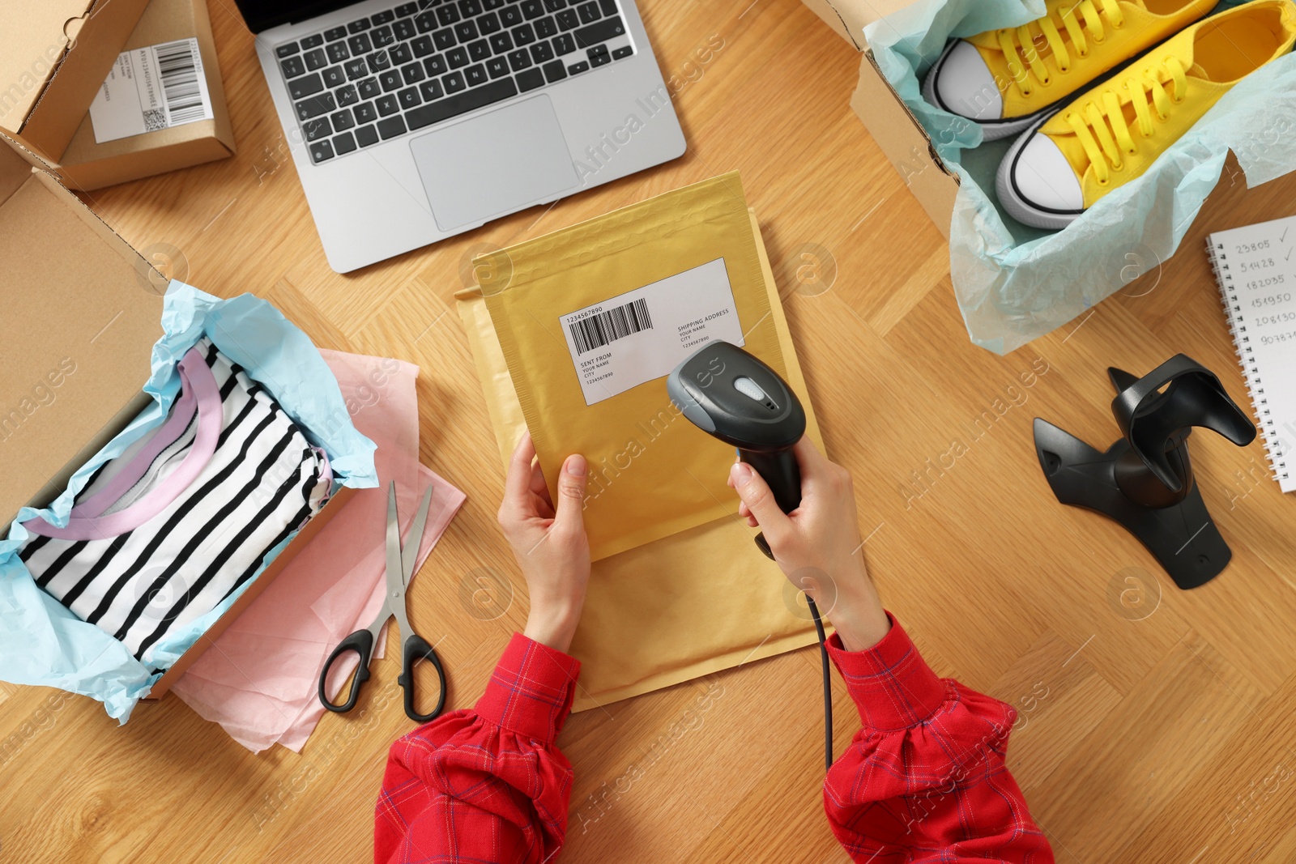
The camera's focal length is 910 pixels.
Sanity check: how long is the scissors at (388, 610) really in millimetres? About 152 millimeters.
Any idea how far the white toe cap at (1046, 176) is from the red plaid cuff at (889, 680) in millimetres? About 337 millimeters.
